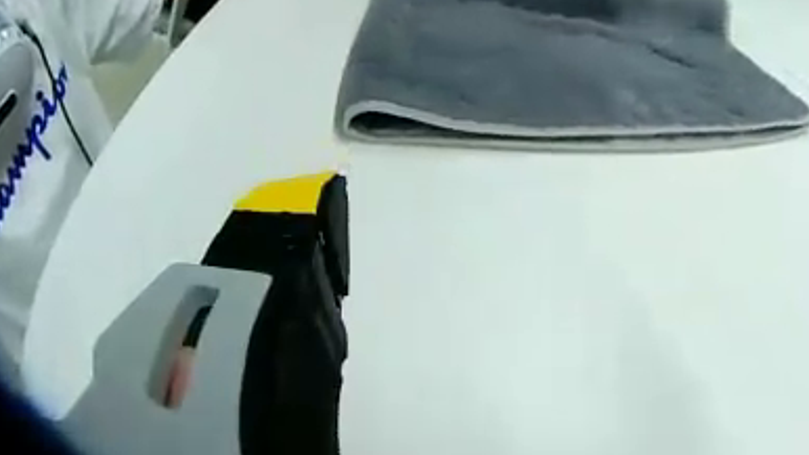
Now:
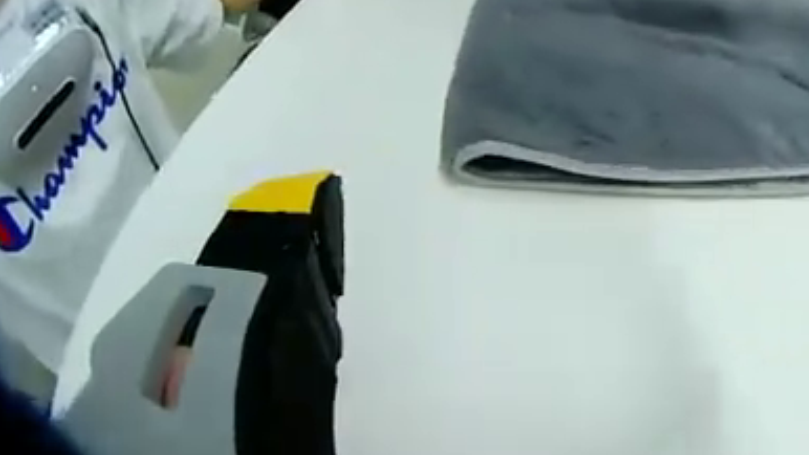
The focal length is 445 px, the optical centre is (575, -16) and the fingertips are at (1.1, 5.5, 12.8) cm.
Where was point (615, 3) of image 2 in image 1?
out of view
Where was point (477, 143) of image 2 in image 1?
[360, 102]
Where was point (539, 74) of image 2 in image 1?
[424, 50]
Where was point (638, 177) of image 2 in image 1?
[502, 132]
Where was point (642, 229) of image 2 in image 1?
[506, 176]
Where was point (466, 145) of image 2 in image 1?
[351, 105]
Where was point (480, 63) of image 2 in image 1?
[374, 42]
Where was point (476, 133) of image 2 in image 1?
[362, 96]
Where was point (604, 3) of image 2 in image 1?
out of view
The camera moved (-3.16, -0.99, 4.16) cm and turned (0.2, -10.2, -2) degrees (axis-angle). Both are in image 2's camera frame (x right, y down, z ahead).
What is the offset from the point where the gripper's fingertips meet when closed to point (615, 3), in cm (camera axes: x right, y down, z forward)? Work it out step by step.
Match in image 1: out of view, so can't triangulate
Estimated depth ~ 38.9 cm
Right of the camera = (x - centre x) * depth / focal length = (615 - 575) * 38.9 / 445 = 3.5 cm
Down from the camera = (y - centre y) * depth / focal length = (3 - (-16)) * 38.9 / 445 = 1.7 cm
From the fingertips = (right, down, depth) - fingertips = (3.5, 1.7, 38.9) - (1.1, 5.5, 12.8) = (2.4, -3.8, 26.1) cm
Would closing now pinch that exact spot? no
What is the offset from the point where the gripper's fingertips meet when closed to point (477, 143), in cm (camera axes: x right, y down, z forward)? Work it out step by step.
Match in image 1: (360, 102)
Lens distortion: too large to triangulate
Estimated depth ~ 18.8 cm
Right of the camera ~ -4.4 cm
Down from the camera ~ 7.2 cm
From the fingertips = (right, down, depth) - fingertips = (-4.4, 7.2, 18.8) - (1.1, 5.5, 12.8) = (-5.5, 1.7, 6.0) cm
Would closing now pinch that exact spot? no
